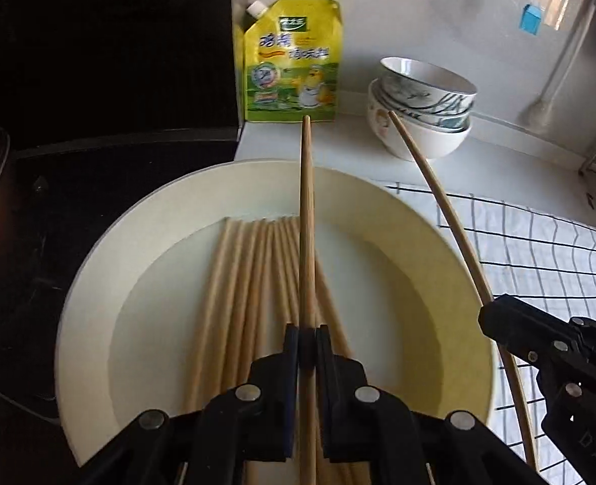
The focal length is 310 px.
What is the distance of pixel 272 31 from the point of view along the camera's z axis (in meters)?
0.318

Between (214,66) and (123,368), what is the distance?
315mm

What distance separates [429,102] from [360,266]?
0.184 metres

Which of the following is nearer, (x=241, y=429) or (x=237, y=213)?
(x=241, y=429)

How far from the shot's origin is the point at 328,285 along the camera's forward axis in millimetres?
241

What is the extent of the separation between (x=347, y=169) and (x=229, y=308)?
221 mm

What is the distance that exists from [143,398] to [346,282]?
181 millimetres

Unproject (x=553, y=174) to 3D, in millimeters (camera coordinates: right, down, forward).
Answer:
(467, -133, 413)

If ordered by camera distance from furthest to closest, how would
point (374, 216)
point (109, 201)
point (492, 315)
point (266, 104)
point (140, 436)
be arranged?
1. point (266, 104)
2. point (109, 201)
3. point (374, 216)
4. point (492, 315)
5. point (140, 436)

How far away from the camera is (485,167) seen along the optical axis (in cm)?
39.2

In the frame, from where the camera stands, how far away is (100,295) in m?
0.193

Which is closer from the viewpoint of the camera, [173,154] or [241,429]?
[241,429]

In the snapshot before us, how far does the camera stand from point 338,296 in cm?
23.7

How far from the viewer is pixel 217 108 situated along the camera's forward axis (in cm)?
35.0

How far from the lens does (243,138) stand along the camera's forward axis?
382 millimetres

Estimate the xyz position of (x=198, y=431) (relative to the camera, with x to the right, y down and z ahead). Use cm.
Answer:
(-2.4, 4.5, 6.1)

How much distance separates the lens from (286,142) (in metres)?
0.381
